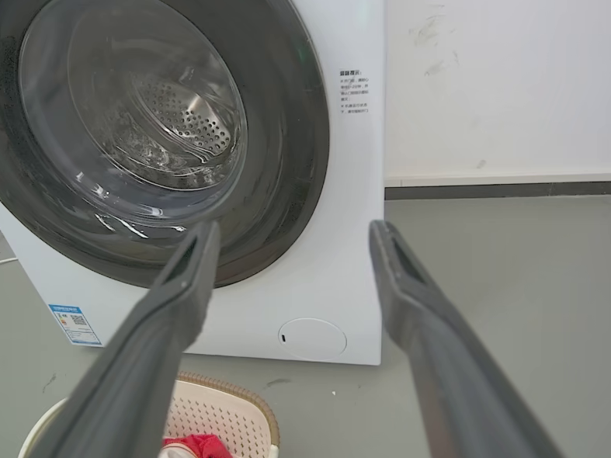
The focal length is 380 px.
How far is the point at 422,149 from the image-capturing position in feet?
3.486

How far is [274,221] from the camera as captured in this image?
1.564 ft

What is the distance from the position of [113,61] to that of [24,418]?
0.662m

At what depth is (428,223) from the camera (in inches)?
41.97

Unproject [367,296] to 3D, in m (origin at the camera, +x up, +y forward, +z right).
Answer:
(-0.099, 0.583, 0.091)

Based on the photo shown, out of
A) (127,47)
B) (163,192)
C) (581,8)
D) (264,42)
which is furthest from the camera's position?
(581,8)

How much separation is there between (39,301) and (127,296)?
47.3cm

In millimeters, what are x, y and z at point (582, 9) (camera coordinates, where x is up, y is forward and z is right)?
(493, 846, 623)

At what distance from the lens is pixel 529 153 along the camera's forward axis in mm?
1046

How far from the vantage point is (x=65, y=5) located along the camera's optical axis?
0.399 metres

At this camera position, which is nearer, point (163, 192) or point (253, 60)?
point (253, 60)

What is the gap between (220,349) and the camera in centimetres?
70.7

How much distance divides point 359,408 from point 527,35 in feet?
2.935

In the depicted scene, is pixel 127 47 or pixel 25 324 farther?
pixel 25 324

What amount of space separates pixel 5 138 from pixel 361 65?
0.469 m

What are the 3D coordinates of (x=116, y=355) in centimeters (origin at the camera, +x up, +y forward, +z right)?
(-2.4, 7.1, -3.6)

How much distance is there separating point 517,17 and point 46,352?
128.8 cm

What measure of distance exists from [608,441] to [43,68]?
0.947 meters

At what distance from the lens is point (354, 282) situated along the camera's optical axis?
1.870ft

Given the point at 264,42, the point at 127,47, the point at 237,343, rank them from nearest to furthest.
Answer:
1. the point at 264,42
2. the point at 127,47
3. the point at 237,343

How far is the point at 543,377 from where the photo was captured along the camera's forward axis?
0.673 meters

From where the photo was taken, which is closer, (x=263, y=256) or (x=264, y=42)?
(x=264, y=42)

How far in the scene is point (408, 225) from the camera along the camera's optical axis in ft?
3.502
